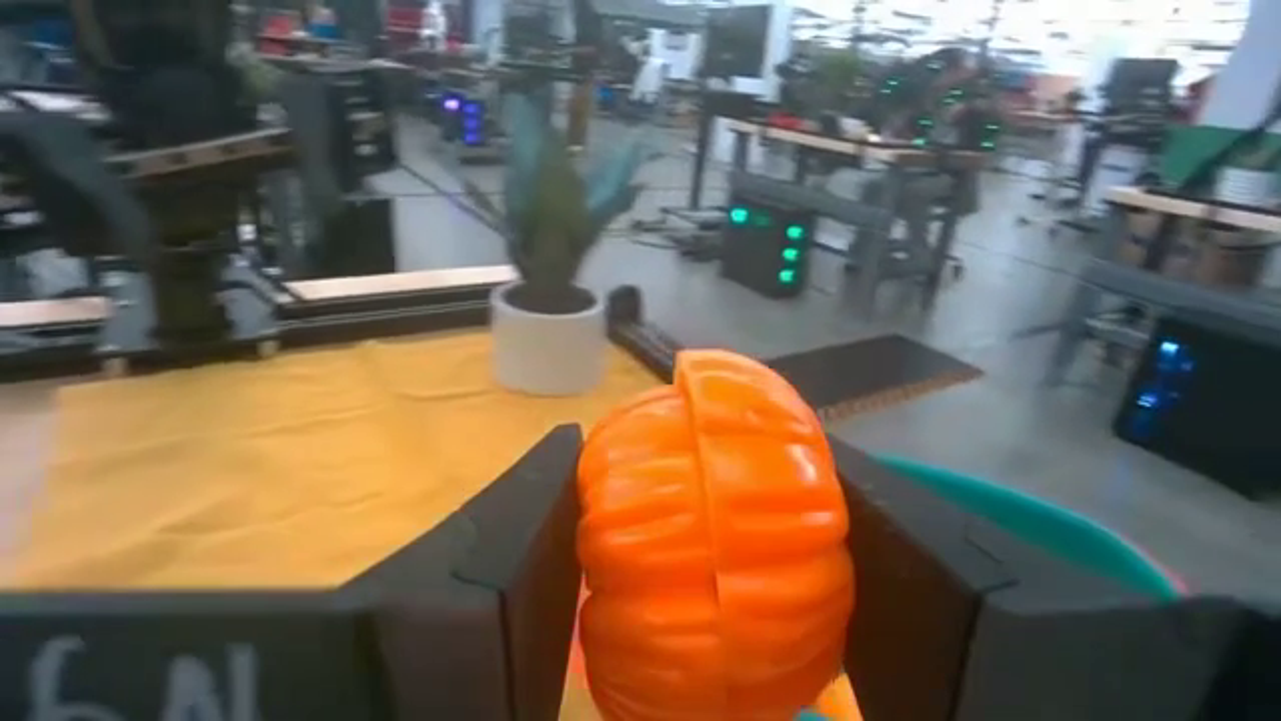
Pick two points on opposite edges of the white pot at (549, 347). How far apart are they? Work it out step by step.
True span ≈ 9.4 cm
Opposite edges: (493, 339), (605, 339)
Apparent span = 605 - 493 = 112 px
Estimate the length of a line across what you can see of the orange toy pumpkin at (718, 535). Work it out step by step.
True span ≈ 3.3 cm
Opposite edges: (579, 535), (845, 535)
Apparent span = 845 - 579 = 266 px
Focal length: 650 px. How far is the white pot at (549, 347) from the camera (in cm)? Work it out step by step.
Depth = focal length * true span / apparent span = 650 * 9.4 / 112 = 54.6 cm
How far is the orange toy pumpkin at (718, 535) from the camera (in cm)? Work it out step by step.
Depth = focal length * true span / apparent span = 650 * 3.3 / 266 = 8.1 cm
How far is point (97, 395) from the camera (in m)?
0.486
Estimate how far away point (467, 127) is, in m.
4.589
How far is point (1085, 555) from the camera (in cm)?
28.4
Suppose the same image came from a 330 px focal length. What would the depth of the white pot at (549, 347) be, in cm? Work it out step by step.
Depth = focal length * true span / apparent span = 330 * 9.4 / 112 = 27.7 cm
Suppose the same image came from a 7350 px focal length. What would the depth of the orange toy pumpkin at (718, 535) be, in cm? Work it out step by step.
Depth = focal length * true span / apparent span = 7350 * 3.3 / 266 = 91.2 cm
